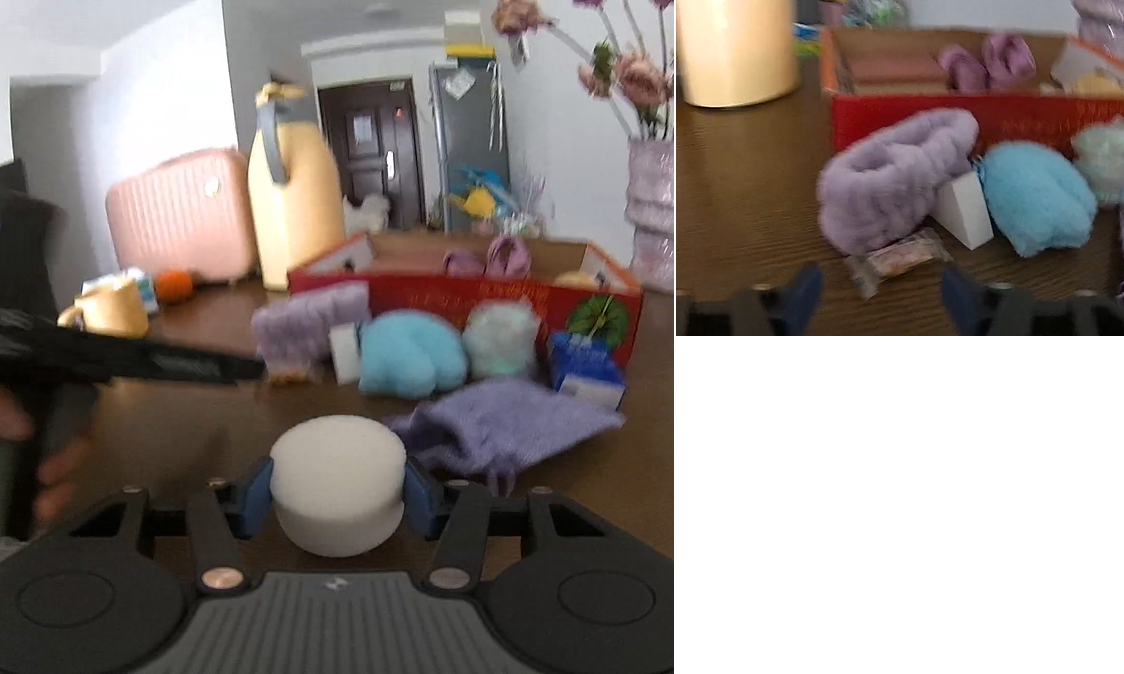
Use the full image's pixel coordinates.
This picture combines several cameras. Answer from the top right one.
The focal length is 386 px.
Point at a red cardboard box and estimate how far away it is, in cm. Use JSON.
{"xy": [1003, 116], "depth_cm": 26.0}
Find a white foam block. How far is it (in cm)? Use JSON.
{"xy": [964, 208], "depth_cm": 22.0}
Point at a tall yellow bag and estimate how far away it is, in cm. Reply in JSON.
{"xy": [732, 0], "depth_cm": 33.2}
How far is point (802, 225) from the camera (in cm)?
23.9
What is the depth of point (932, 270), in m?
0.208
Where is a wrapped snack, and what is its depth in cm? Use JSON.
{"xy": [897, 260], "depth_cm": 20.2}
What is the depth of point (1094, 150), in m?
0.241
